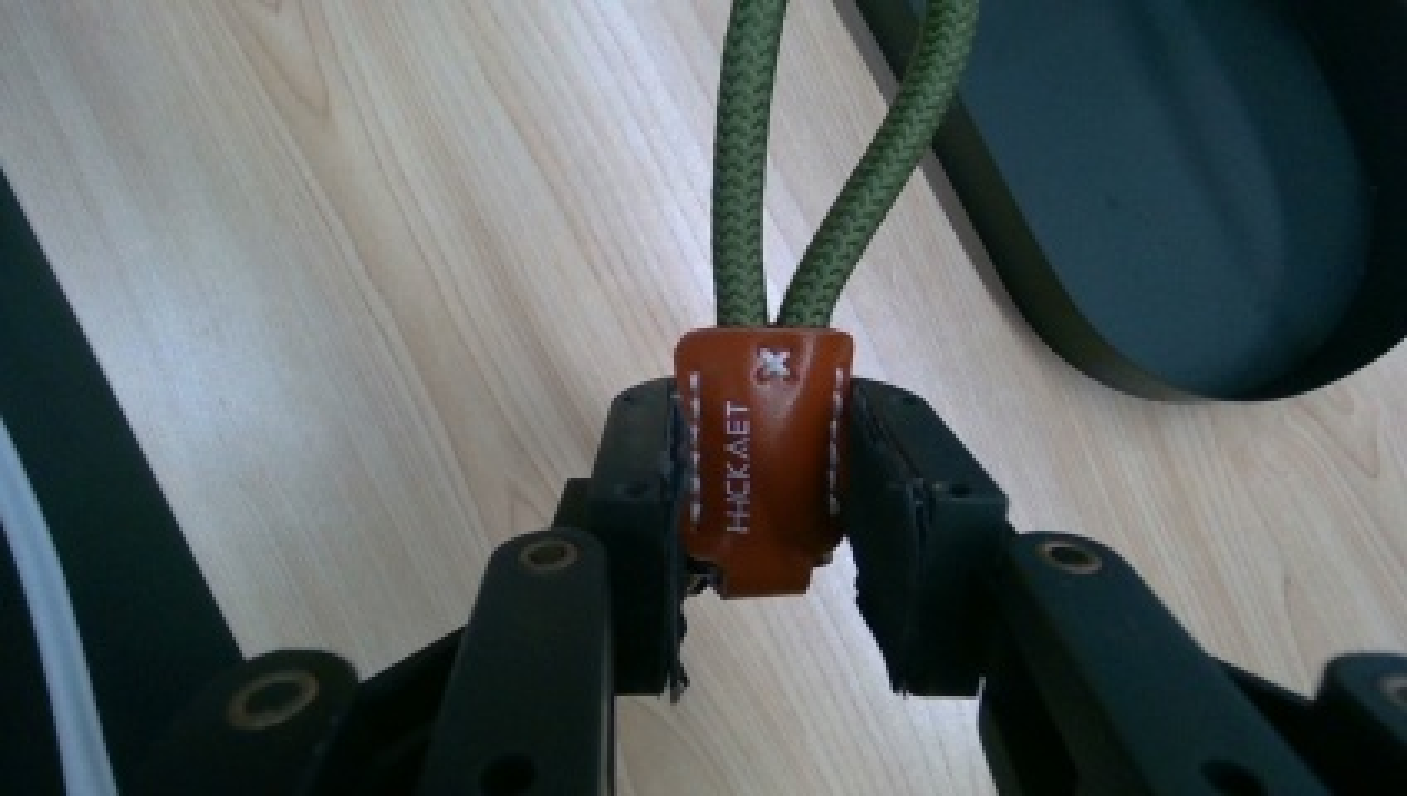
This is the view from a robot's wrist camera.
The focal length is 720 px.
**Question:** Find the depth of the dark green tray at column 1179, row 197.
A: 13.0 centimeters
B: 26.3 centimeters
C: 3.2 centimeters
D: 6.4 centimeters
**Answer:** B

